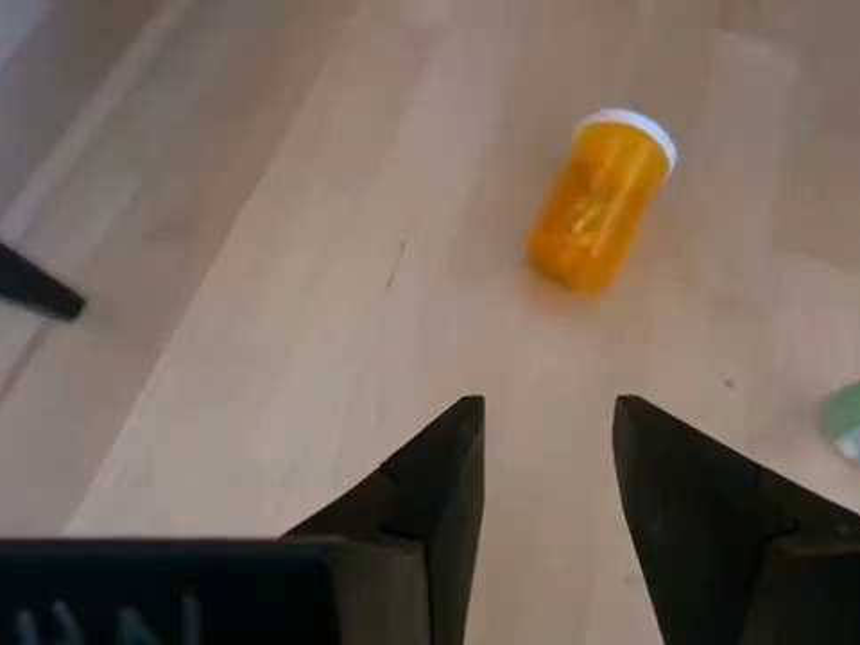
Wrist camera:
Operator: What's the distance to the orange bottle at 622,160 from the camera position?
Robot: 234 mm
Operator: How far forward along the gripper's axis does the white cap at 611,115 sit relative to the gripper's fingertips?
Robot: 163 mm
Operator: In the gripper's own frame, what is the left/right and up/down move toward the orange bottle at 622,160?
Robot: 43 mm to the right, 39 mm up
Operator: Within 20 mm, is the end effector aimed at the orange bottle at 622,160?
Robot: No
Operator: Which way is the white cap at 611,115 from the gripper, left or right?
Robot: Right
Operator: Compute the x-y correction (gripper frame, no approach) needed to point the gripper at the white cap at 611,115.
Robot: 40 mm to the right, 57 mm up
